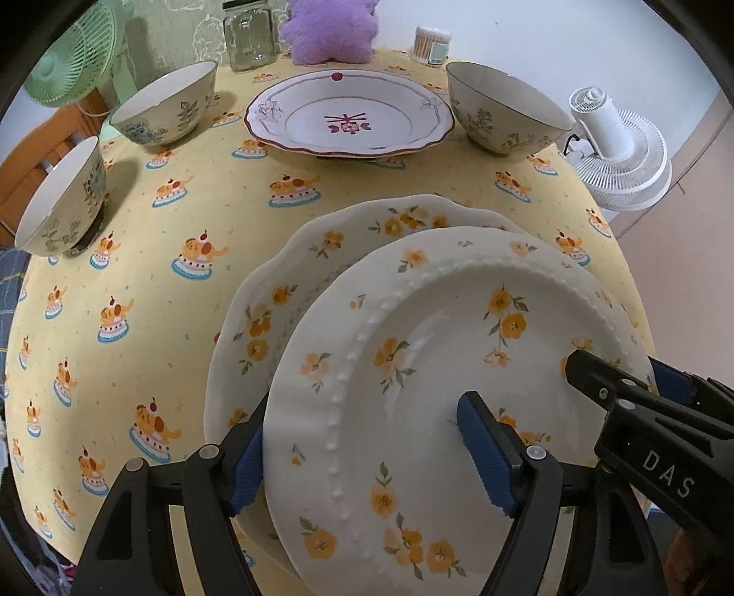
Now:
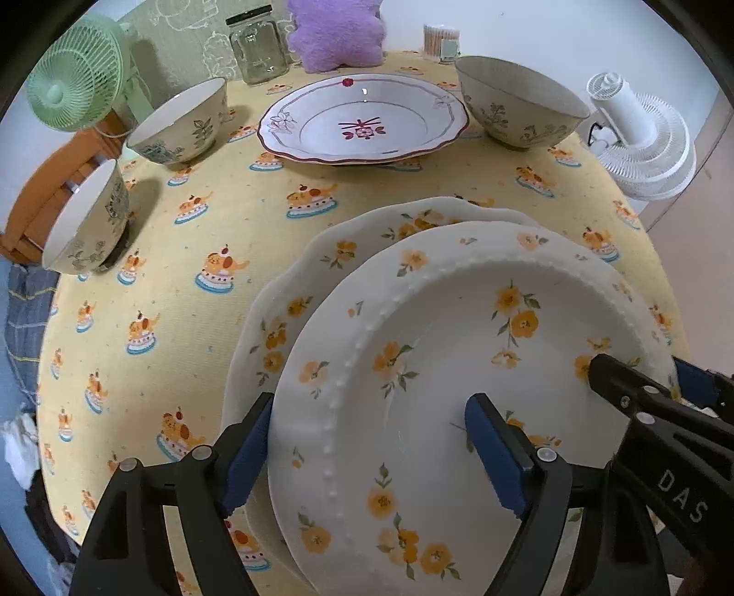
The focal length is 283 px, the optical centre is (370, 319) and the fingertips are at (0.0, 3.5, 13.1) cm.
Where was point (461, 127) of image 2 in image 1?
[447, 129]
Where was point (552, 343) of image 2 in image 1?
[538, 344]
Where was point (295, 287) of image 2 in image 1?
[280, 275]
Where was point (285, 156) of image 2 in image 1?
[272, 144]
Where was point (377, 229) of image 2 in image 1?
[364, 222]
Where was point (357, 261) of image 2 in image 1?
[342, 251]
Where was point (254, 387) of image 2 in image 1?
[237, 375]
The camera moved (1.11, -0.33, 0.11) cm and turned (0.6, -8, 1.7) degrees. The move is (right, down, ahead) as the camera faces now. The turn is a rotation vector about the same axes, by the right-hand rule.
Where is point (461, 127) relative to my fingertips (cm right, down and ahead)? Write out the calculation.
Match in image 1: (447, 129)
Lens distortion: too large to triangulate
Depth ≈ 17.0 cm
Right of the camera ≈ 6.9 cm
Down from the camera ≈ -14.7 cm
Offset = (right, down, depth) - fingertips = (6.9, -14.7, 17.0) - (0.0, 3.5, 13.1) = (6.9, -18.2, 3.9) cm
Would the fingertips close on that exact spot? no
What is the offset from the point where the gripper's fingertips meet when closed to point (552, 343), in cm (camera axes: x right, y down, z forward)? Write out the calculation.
Match in image 1: (538, 344)
Lens distortion: too large to triangulate
Depth ≈ 12.1 cm
Right of the camera ≈ 9.2 cm
Down from the camera ≈ 1.2 cm
Offset = (right, down, depth) - fingertips = (9.2, 1.2, 12.1) - (0.0, 3.5, 13.1) = (9.2, -2.3, -1.0) cm
Would the fingertips close on that exact spot? no
